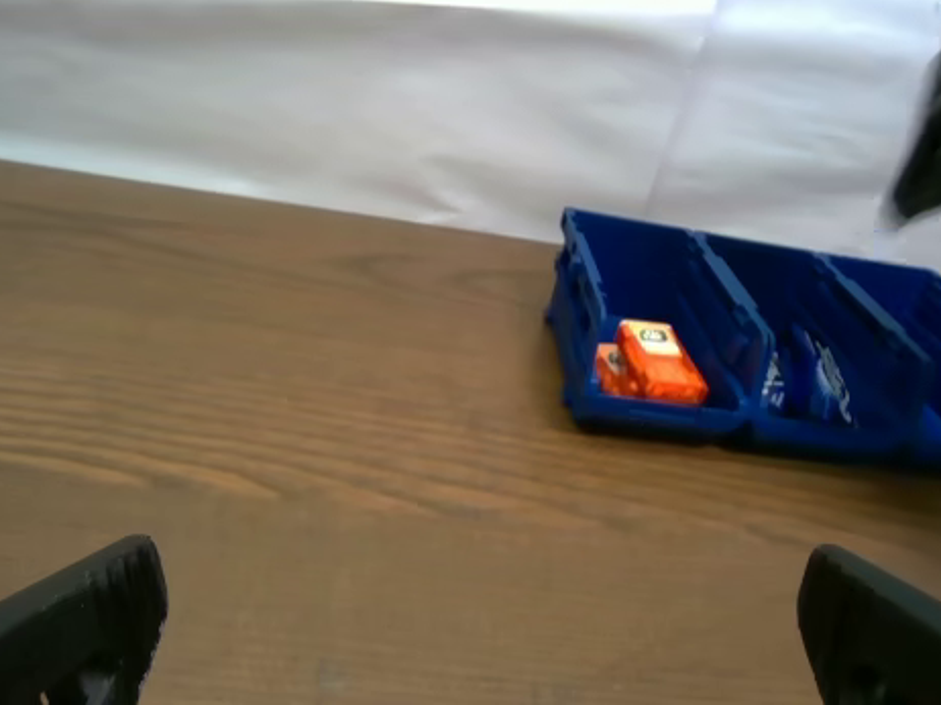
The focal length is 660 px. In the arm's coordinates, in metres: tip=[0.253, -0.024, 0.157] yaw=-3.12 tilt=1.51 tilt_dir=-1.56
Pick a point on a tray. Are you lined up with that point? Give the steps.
Tray: at (850, 430)
Going straight down, the gripper lands: below the image
Error right in the image ≈ 0.236 m
Error up in the image ≈ 0.256 m
Image right, in the arm's axes = (cos(yaw), sin(yaw)) = (cos(-3.12), sin(-3.12)) = (-1.000, -0.022)
Image up, in the arm's axes = (-sin(yaw), cos(yaw)) = (0.022, -1.000)
Move = error right × image right + error up × image up = 0.236 × (-1.000, -0.022) + 0.256 × (0.022, -1.000) = (-0.230, -0.261) m
Goal = tip + move = (0.253, -0.024) + (-0.230, -0.261) = (0.023, -0.285) m
Length of the move = √((-0.230)² + (-0.261)²) = 0.348 m
Lined up (within 0.02 m)? 0.348 ≥ 0.02, so no
